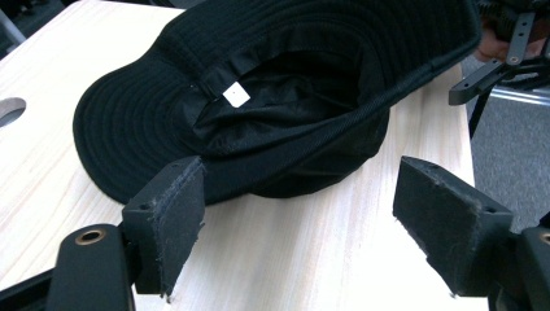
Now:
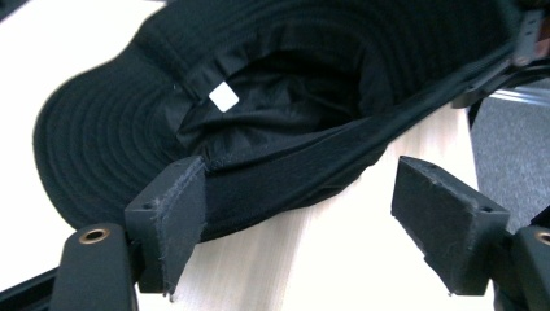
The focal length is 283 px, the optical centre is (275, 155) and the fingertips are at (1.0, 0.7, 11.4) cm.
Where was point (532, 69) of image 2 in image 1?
[525, 67]
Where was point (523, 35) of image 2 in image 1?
[516, 36]
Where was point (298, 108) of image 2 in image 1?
[305, 104]
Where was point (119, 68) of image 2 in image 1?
[143, 68]
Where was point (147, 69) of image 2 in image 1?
[167, 69]
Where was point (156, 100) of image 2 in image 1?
[175, 97]
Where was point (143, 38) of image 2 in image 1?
[164, 41]
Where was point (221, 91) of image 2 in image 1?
[234, 90]
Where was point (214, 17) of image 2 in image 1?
[228, 22]
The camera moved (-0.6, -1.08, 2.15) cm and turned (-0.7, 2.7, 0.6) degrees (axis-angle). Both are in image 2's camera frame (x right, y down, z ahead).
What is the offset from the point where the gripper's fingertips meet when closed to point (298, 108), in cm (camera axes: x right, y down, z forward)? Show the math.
Match in image 1: (305, 104)
Lens distortion: small
Corrected for the turn = (305, 104) rotated by (0.7, -2.7, -0.6) degrees = (291, 100)
Disparity in y = 100 − 108 = -8 px, too small to triangulate
Depth by eye ≈ 27.3 cm
Right of the camera = (x − centre x) × depth ÷ focal length = (298 − 275) × 27.3 ÷ 283 = 2.2 cm
Down from the camera = (y − centre y) × depth ÷ focal length = (108 − 155) × 27.3 ÷ 283 = -4.5 cm
From the fingertips = (right, down, depth) − fingertips = (2.2, -4.5, 27.3) − (1.0, 0.7, 11.4) = (1.2, -5.2, 15.9) cm
Between the fingers? no
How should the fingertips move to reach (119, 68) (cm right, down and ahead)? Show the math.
Match in image 1: (143, 68)
Lens distortion: small
Corrected for the turn = (143, 68) rotated by (0.7, -2.7, -0.6) degrees = (125, 64)
Disparity in x = 125 − 119 = 6 px, too small to triangulate
Depth by eye ≈ 25.9 cm
Right of the camera ≈ -14.4 cm
Down from the camera ≈ -8.1 cm
From the fingertips = (right, down, depth) − fingertips = (-14.4, -8.1, 25.9) − (1.0, 0.7, 11.4) = (-15.4, -8.8, 14.5) cm
Between the fingers? no
